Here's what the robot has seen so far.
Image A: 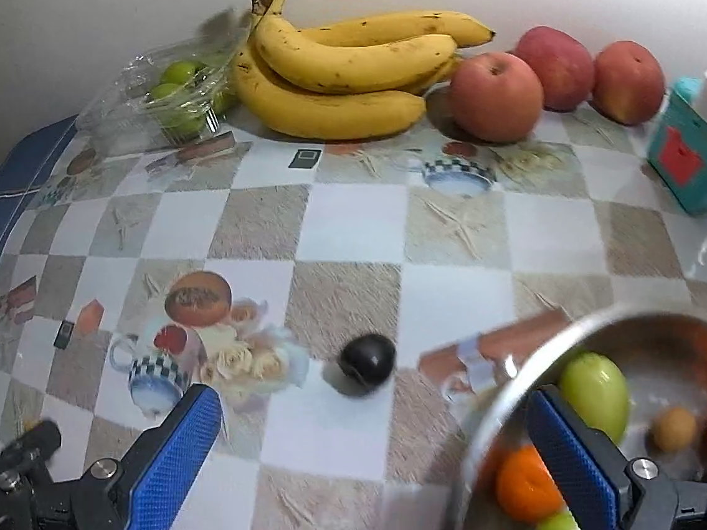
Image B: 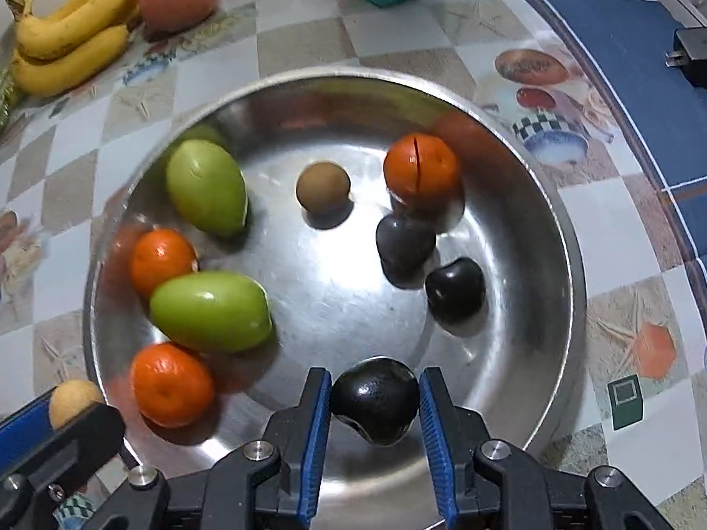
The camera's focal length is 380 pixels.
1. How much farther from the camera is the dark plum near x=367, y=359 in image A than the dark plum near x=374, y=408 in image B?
7.2 centimetres
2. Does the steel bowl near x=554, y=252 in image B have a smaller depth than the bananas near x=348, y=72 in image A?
yep
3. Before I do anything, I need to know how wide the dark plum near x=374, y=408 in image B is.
2.7 centimetres
